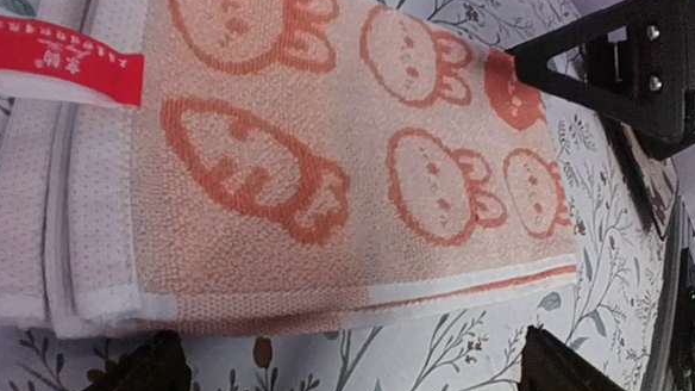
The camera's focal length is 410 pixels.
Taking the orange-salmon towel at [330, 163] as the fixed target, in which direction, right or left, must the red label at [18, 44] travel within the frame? right
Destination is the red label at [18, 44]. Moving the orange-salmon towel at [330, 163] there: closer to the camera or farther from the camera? closer
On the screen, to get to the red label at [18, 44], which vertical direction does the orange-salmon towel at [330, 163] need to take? up
